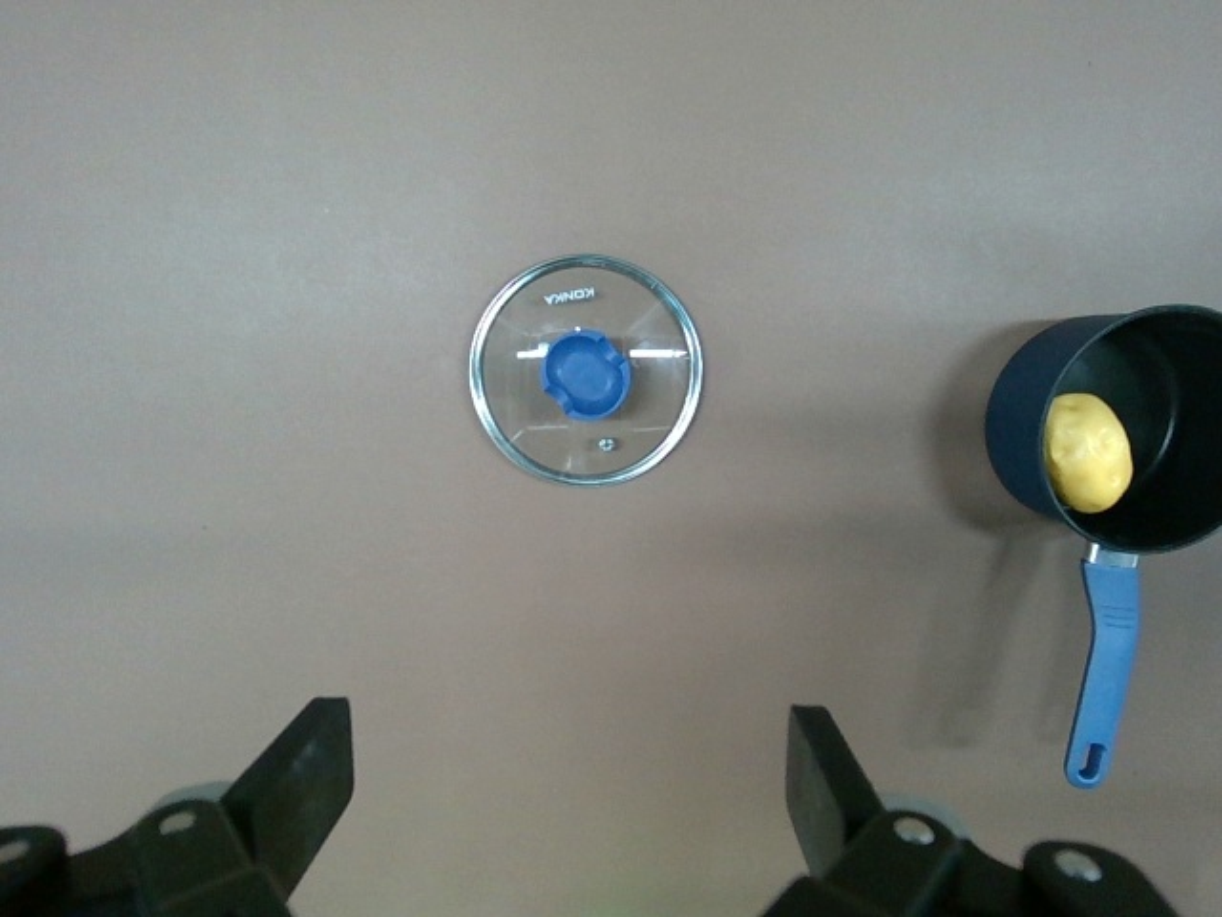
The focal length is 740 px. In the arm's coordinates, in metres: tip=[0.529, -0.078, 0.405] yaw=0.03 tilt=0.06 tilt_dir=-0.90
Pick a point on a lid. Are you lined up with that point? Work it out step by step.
Lid: at (587, 373)
Spot straight below the gripper: (583, 473)
Error right in the picture ≈ 0.004 m
Error up in the picture ≈ 0.078 m
Picture right, in the arm's axes = (cos(yaw), sin(yaw)) = (cos(0.03), sin(0.03)) = (1.000, 0.030)
Picture up, in the arm's axes = (-sin(yaw), cos(yaw)) = (-0.030, 1.000)
Move = error right · picture right + error up · picture up = 0.004 · (1.000, 0.030) + 0.078 · (-0.030, 1.000) = (0.002, 0.078) m
Goal = tip + move = (0.529, -0.078) + (0.002, 0.078) = (0.531, 0.000) m
Distance to move = √(0.002² + 0.078²) = 0.078 m
Lined up (within 0.02 m)? 0.078 ≥ 0.02, so no
